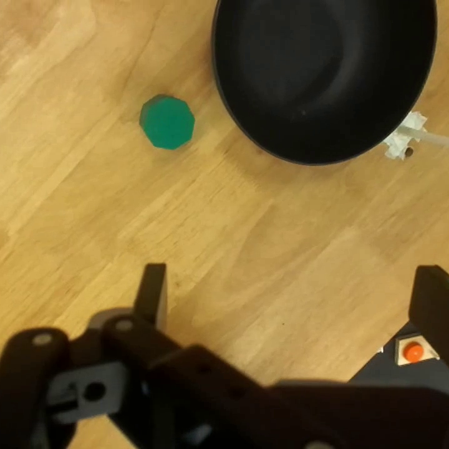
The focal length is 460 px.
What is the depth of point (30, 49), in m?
0.343
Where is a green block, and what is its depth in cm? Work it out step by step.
Pixel: (165, 117)
Edge pixels: (153, 98), (182, 144)
Size in pixels = sqrt((182 - 153)^2 + (144 - 98)^2) = 54 px
Real size ≈ 4.0 cm
Depth = focal length * real size / size in pixels = 460 * 4.0 / 54 = 34.1 cm
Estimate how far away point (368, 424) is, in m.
0.085
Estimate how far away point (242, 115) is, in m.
0.353
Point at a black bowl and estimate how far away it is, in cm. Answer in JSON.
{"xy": [323, 61], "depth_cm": 39.0}
